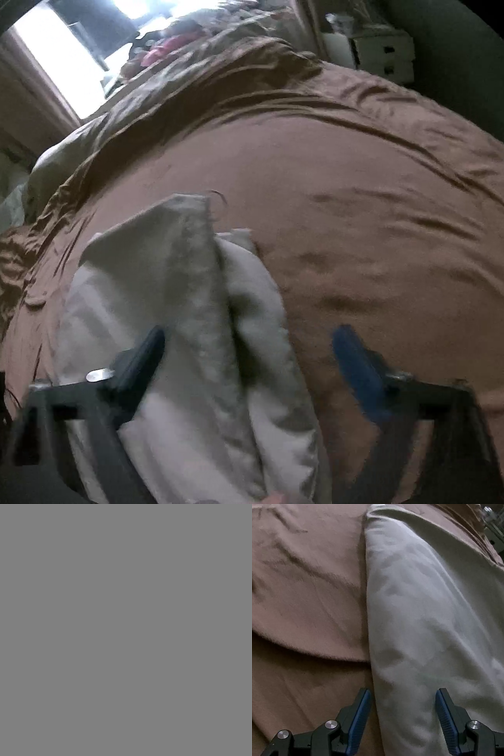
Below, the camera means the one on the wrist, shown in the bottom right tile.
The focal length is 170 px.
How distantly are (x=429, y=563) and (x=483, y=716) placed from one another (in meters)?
0.165

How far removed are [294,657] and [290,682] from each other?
21 millimetres

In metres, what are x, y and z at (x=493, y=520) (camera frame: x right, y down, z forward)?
(0.860, -0.924, 0.905)

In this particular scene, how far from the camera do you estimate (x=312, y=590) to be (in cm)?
15.4

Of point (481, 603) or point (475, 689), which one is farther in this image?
point (481, 603)

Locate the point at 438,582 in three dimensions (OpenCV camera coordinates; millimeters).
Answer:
(58, -49, 156)

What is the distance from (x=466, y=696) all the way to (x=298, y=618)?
16.1cm

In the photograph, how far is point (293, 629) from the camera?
0.426 feet

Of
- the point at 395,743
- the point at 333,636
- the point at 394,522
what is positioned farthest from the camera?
the point at 394,522

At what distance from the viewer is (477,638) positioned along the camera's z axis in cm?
15.9

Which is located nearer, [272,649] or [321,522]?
[272,649]

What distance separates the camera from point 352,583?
0.176 m

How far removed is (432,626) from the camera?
0.133 meters

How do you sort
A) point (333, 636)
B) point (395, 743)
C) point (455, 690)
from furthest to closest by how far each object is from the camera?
point (333, 636), point (455, 690), point (395, 743)

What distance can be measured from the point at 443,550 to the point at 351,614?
0.487 feet

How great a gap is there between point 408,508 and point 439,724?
408 mm

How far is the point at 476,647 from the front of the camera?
0.152 meters

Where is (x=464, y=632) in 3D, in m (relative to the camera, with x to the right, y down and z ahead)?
(0.083, 0.001, 0.149)

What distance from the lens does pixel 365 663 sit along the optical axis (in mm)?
149

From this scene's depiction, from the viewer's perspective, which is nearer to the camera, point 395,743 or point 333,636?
point 395,743

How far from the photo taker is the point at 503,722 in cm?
12.1

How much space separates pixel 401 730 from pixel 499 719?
0.112 meters

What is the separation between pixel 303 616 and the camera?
14.0cm
